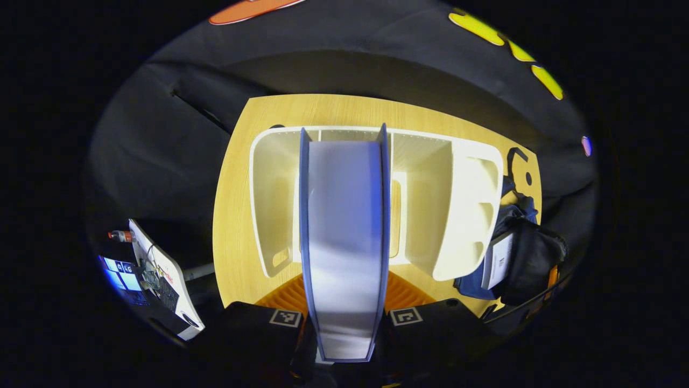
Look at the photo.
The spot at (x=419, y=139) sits 17.4cm from the camera.
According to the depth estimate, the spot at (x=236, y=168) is 33.7cm from the camera.
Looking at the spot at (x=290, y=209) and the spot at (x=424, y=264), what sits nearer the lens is the spot at (x=424, y=264).
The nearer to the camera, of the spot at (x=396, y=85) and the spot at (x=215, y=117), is the spot at (x=396, y=85).
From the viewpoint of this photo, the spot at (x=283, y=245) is 27.6cm away.
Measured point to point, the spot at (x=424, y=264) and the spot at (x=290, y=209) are 26.1cm apart.
